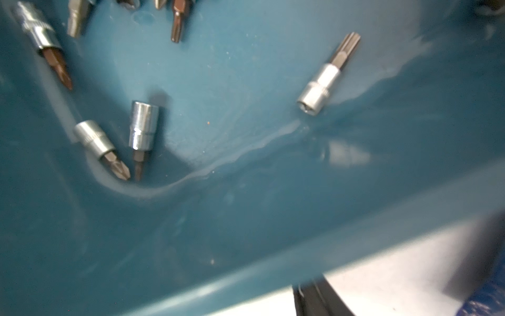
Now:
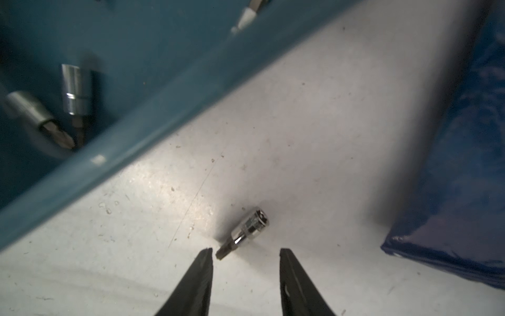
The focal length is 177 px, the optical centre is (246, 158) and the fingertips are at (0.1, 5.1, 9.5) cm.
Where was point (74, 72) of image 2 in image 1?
[145, 109]
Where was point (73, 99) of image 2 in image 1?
[139, 135]
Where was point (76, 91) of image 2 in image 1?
[143, 127]
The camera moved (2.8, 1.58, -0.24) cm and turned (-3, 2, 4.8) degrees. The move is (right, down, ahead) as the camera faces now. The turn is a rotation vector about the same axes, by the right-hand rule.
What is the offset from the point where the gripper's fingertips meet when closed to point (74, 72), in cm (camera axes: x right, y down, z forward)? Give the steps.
Match in image 1: (145, 109)
Lens distortion: small
Without the rotation = (145, 109) rotated by (3, -2, -4.8) degrees = (131, 107)
Disparity in x = 131 − 74 = 57 px
Pixels from centre = 131 − 246 = -115 px
Depth = (focal length × move right − pixels from centre × move ahead) / disparity = (177 × 2.8 − (-115) × (-0.24)) / 57 = (495.6 − 27.6) / 57 = 468 / 57 = 8.2 cm
Right of the camera ≈ -8.0 cm
Down from the camera ≈ -3.7 cm
Offset = (right, down, depth) − fingertips = (-8.0, -3.7, 8.2) − (0.1, 5.1, 9.5) = (-8.1, -8.8, -1.3) cm
Would closing now pinch that exact spot? no
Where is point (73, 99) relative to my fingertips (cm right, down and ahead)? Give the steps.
Match in image 1: (139, 135)
Lens distortion: small
Without the rotation = (139, 135) rotated by (3, -2, -4.8) degrees = (128, 134)
Disparity in x = 128 − 73 = 55 px
Pixels from centre = 128 − 246 = -118 px
Depth = (focal length × move right − pixels from centre × move ahead) / disparity = (177 × 2.8 − (-118) × (-0.24)) / 55 = (495.6 − 28.32) / 55 = 467.28 / 55 = 8.5 cm
Right of the camera ≈ -8.4 cm
Down from the camera ≈ -2.6 cm
Offset = (right, down, depth) − fingertips = (-8.4, -2.6, 8.5) − (0.1, 5.1, 9.5) = (-8.5, -7.7, -1.0) cm
Would closing now pinch that exact spot? no
